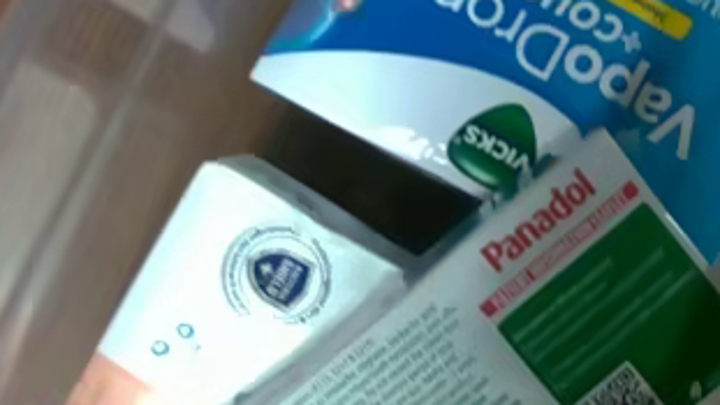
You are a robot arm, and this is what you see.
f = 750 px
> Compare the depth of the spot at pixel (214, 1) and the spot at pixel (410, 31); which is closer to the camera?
The spot at pixel (410, 31) is in front.
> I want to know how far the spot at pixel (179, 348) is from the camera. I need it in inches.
Approximately 6.2 in.
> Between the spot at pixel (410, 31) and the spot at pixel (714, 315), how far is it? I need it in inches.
About 3.3 in apart.
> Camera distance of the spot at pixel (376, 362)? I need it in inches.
Roughly 5.7 in.
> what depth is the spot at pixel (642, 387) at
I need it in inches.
5.5 in.
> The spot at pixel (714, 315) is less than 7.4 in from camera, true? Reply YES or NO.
YES.
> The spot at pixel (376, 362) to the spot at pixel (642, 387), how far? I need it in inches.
roughly 2.0 in
